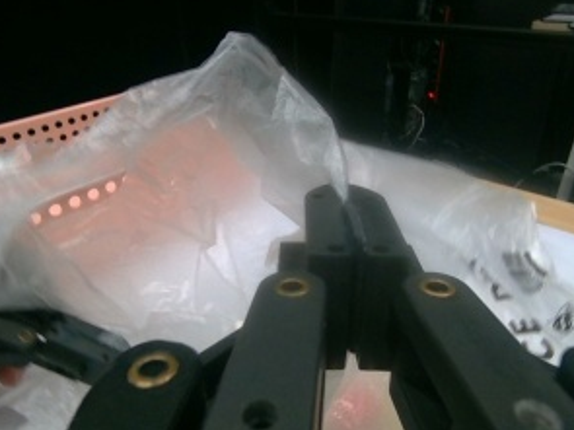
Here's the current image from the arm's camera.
Question: Do you think pixel <469, 20> or pixel <567, 14> is closer to the camera?
Answer: Pixel <567, 14>.

Question: Is pixel <20, 409> located more distant from the camera compared to pixel <563, 143>? (yes/no)
Answer: No.

Question: Estimate how far from the lens pixel <551, 115> is. Measure in cm. A rough figure will do. Spell it out.
Answer: One hundred forty-eight centimetres.

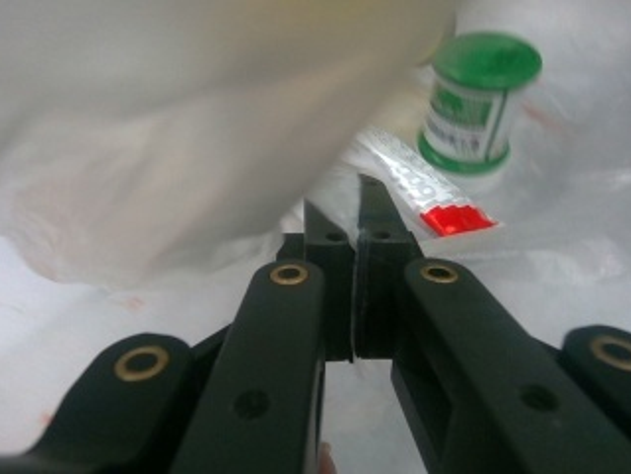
Question: Do you think pixel <557, 147> or pixel <513, 287> is closer to the camera?
Answer: Pixel <513, 287>.

Question: Is pixel <474, 212> located more distant from the camera compared to pixel <298, 372>? (yes/no)
Answer: Yes.

Question: Estimate how far from the lens pixel <196, 186> is. Measure in cm. A rough figure will do. Spell it out.
Answer: Eighteen centimetres.

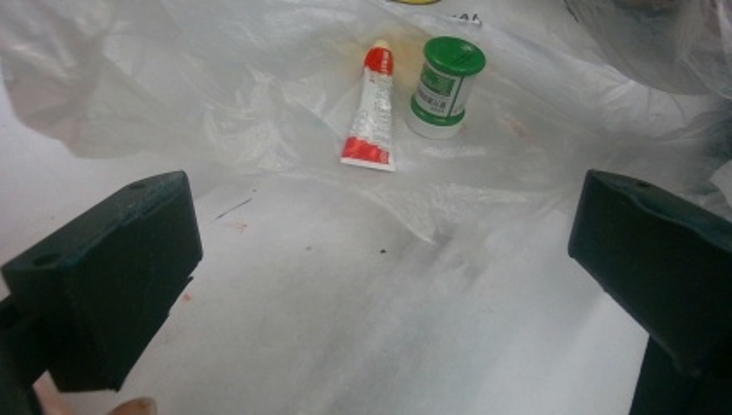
Question: Do you think pixel <211, 346> or pixel <68, 116> is closer to the camera?
Answer: Pixel <211, 346>.

Question: Is pixel <385, 336> located more distant from the camera compared to pixel <346, 142>? (yes/no)
Answer: No.

Question: Estimate how far from the lens pixel <73, 139> is. Measure in cm. A rough figure will do. Spell it out.
Answer: Twenty-one centimetres.

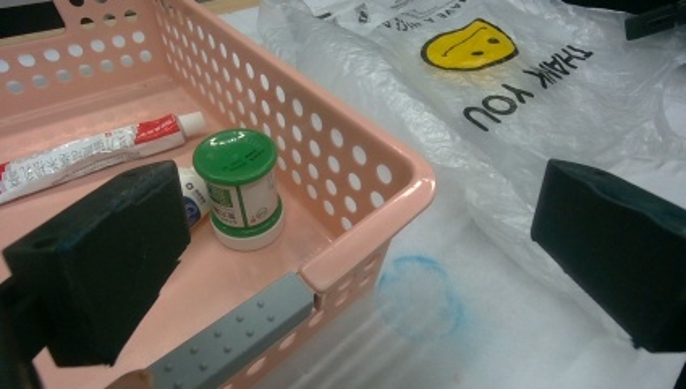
Question: Do you think pixel <220, 192> or pixel <109, 324> is closer to the camera?
Answer: Pixel <109, 324>.

Question: Is pixel <149, 46> located more distant from the camera compared to pixel <625, 341>? (yes/no)
Answer: Yes.

Question: Estimate how far from the lens pixel <505, 158> is. Measure in cm. A rough figure will do. Spell it out.
Answer: Twenty-seven centimetres.

